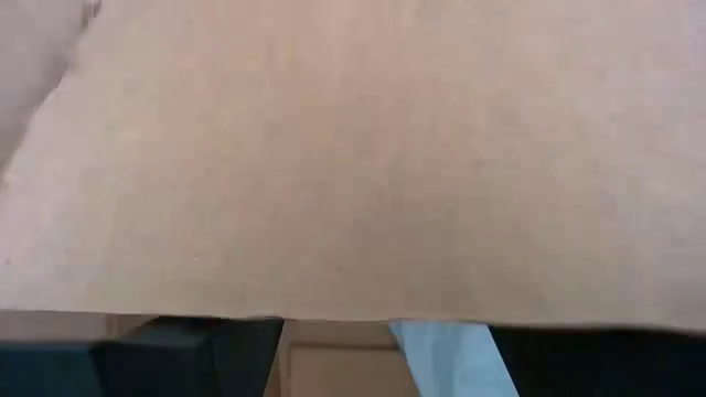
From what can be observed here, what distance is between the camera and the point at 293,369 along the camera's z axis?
10.55 inches

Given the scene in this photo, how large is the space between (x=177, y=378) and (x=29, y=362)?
1.8cm

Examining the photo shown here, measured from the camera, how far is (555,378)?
0.071 meters

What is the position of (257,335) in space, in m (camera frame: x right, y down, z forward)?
(-0.020, 0.030, 0.078)

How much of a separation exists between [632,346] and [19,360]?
0.260 ft

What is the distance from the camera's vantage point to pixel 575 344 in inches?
2.58

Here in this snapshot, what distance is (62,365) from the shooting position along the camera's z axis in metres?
0.035

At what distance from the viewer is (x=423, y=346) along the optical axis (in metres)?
0.243

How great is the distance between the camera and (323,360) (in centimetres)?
26.5

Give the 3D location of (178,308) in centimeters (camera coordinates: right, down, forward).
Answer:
(-3.3, 2.1, 6.8)

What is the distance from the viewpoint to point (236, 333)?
67 millimetres

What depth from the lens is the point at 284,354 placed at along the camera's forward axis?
0.879 feet

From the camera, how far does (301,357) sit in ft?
0.877

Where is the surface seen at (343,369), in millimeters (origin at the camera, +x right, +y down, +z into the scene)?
(-5, 125, 263)
